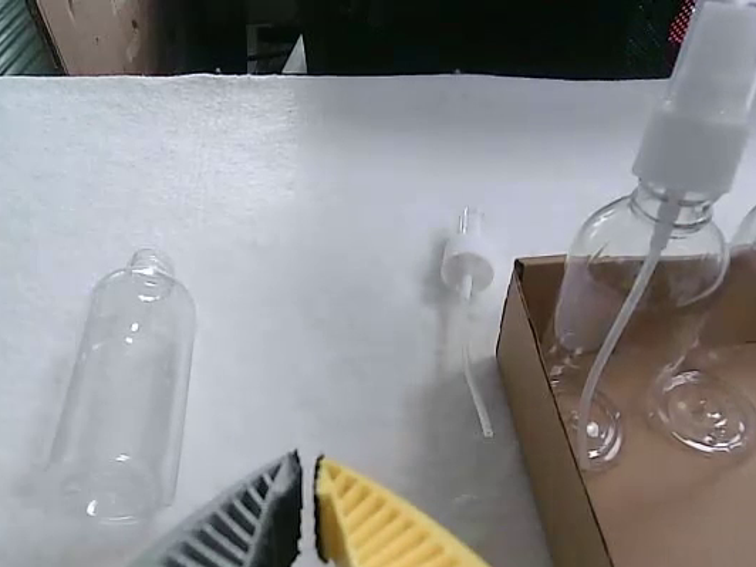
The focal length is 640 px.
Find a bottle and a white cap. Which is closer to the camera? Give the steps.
Bottle: at (115, 448), depth: about 23.9 cm
White cap: at (694, 141), depth: about 14.8 cm
Compare the depths: 14.8 < 23.9
Answer: white cap
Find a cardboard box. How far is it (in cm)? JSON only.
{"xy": [678, 547], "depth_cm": 21.0}
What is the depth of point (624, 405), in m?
0.246
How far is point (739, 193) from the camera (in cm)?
33.7
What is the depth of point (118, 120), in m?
0.405
